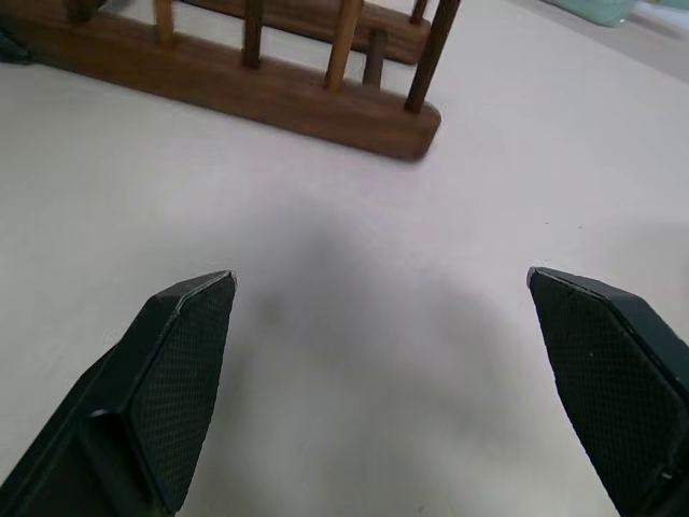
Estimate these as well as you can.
Between the spot at pixel (434, 498) and the spot at pixel (429, 281), what's closest to the camera?
spot at pixel (434, 498)
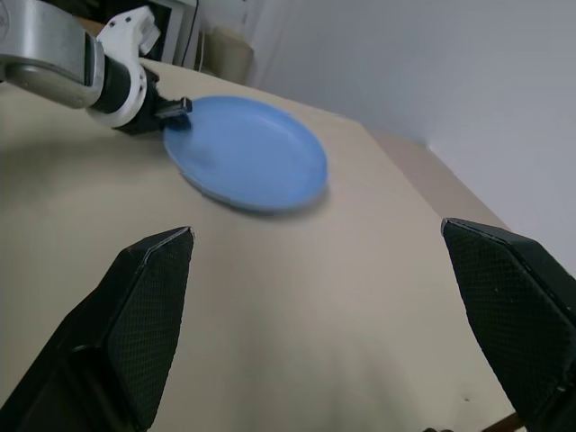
Between the spot at pixel (366, 418) and the spot at pixel (547, 296), what's closest to the camera?
spot at pixel (547, 296)
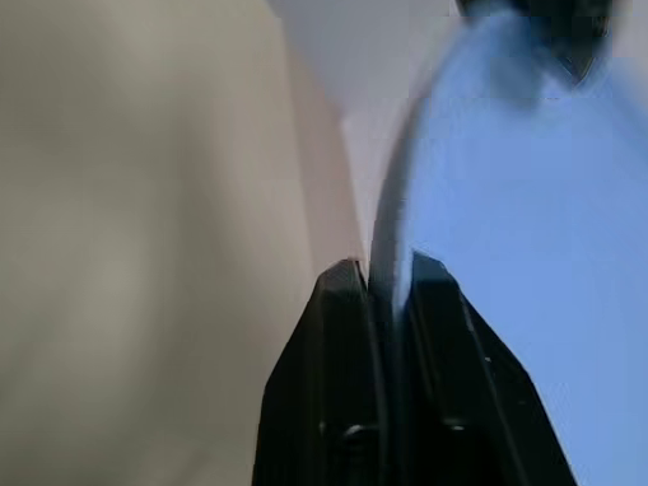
Between the spot at pixel (623, 148) and the spot at pixel (483, 76), what's closest to the camera?
spot at pixel (483, 76)
